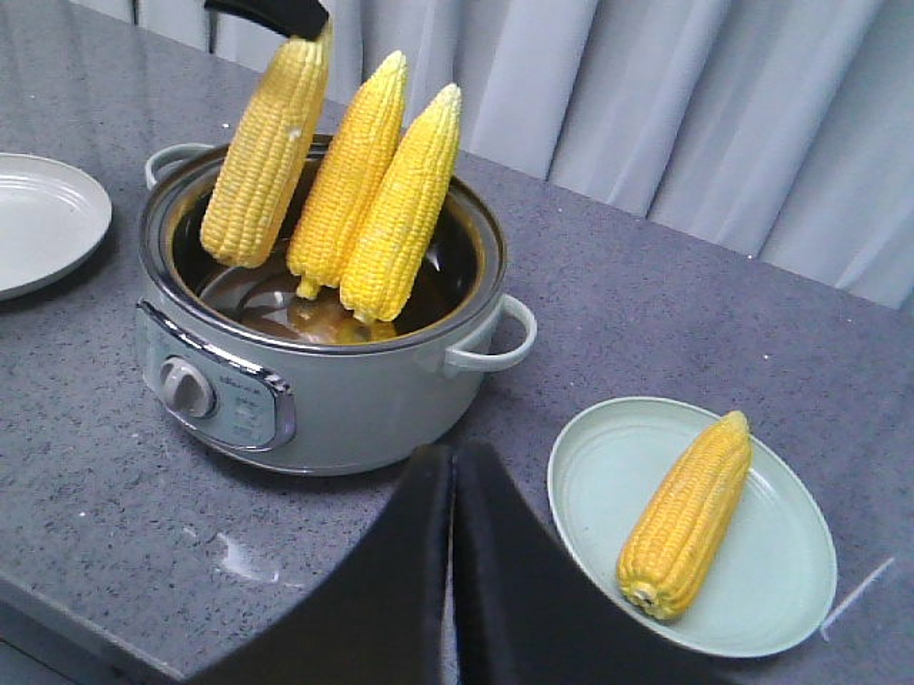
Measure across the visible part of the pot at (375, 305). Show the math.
Real size ≈ 23.5 cm
Edge pixels: (137, 305), (524, 305)
Apparent size = 524 − 137 = 387 px
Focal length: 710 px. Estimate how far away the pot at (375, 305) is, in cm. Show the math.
Depth = focal length × real size / apparent size = 710 × 23.5 / 387 = 43.1 cm
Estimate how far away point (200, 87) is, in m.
0.856
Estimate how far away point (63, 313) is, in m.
0.550
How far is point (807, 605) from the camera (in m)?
0.450
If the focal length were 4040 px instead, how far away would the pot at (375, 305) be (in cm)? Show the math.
Depth = focal length × real size / apparent size = 4040 × 23.5 / 387 = 245.3 cm
